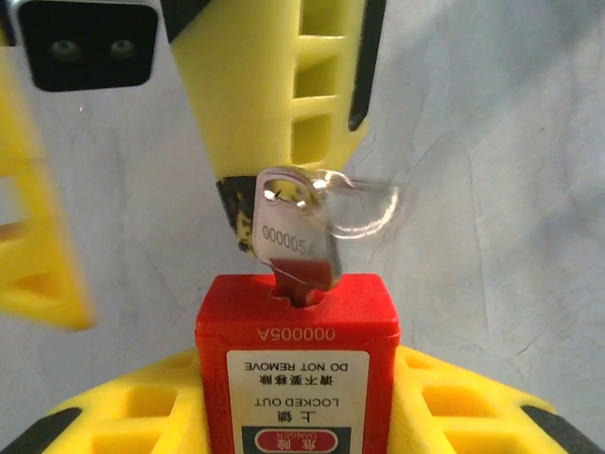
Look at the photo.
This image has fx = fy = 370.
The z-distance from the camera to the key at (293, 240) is 2.8 inches.
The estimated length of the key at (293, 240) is 1.0 inches.
